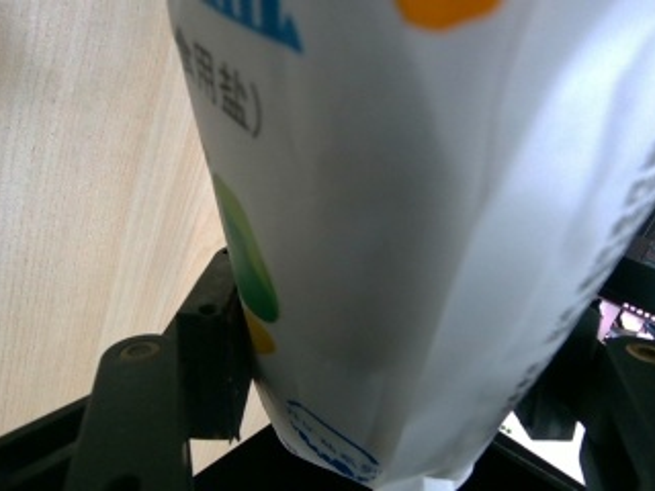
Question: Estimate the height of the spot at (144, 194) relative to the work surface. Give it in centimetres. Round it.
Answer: 0

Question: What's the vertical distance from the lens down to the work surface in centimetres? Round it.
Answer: 16

